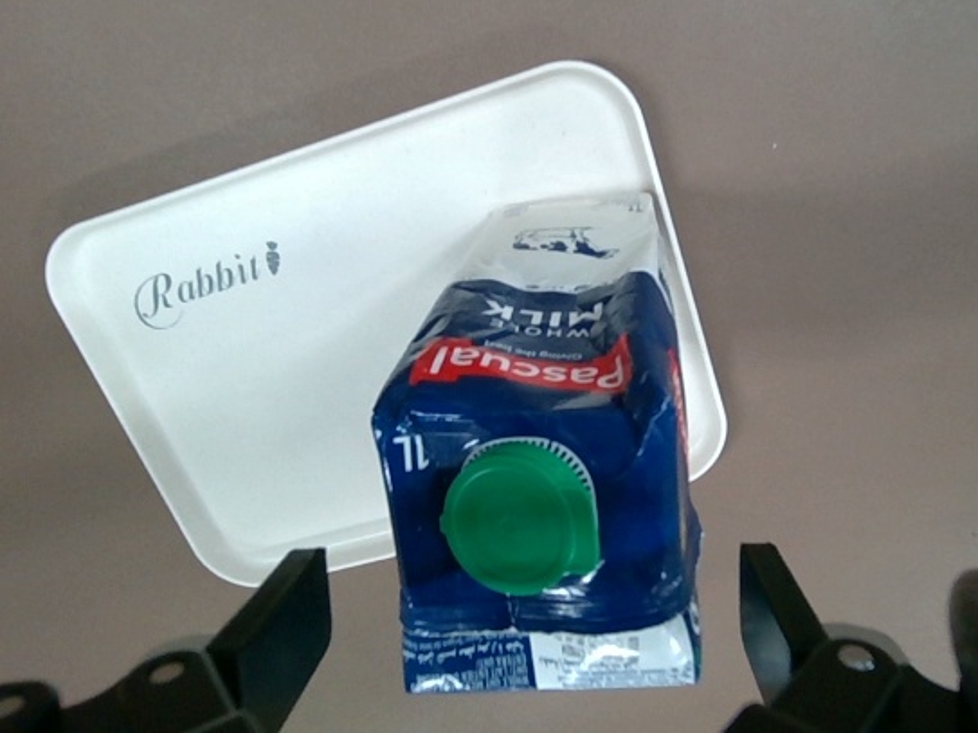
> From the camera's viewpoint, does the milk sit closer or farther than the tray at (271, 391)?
Closer
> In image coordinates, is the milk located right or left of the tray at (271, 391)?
Right
